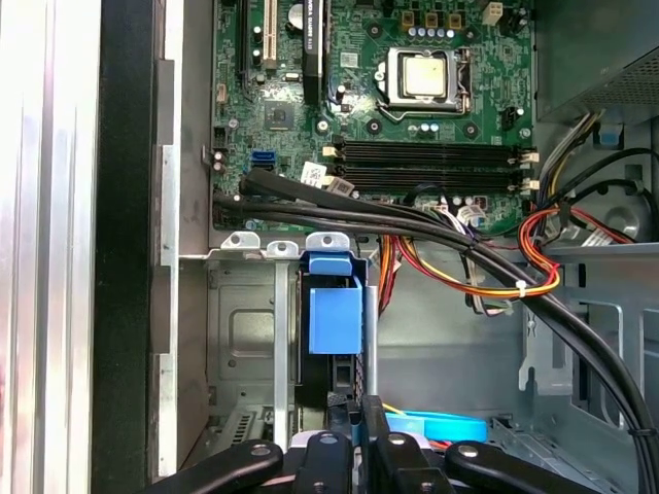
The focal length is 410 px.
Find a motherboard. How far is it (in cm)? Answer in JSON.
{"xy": [372, 100], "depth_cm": 31.0}
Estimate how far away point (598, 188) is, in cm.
32.8
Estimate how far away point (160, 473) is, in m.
0.145
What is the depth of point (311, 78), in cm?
24.5
